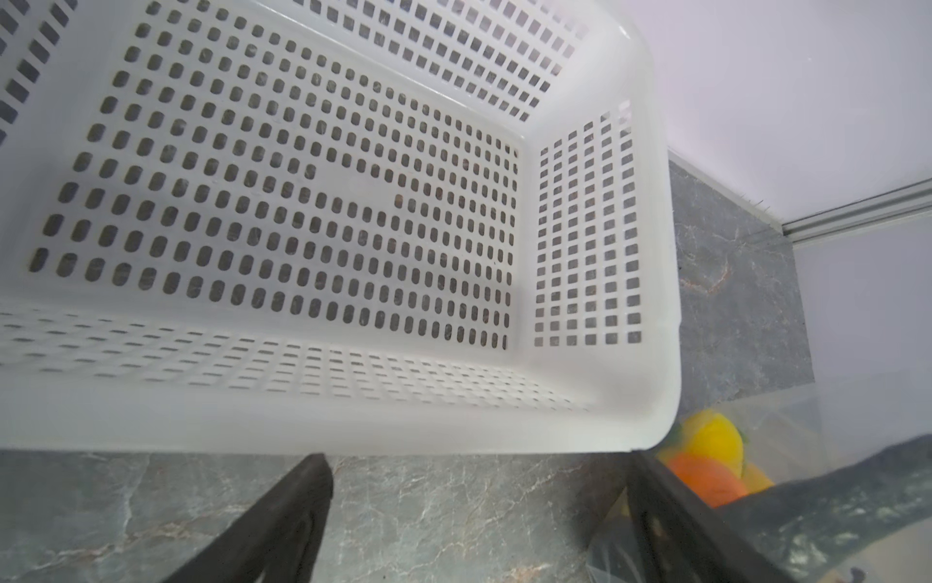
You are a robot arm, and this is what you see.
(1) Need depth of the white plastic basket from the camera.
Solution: 0.22m
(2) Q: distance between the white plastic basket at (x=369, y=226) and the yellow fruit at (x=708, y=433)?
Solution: 0.29m
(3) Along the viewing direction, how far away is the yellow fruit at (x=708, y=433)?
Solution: 0.25m
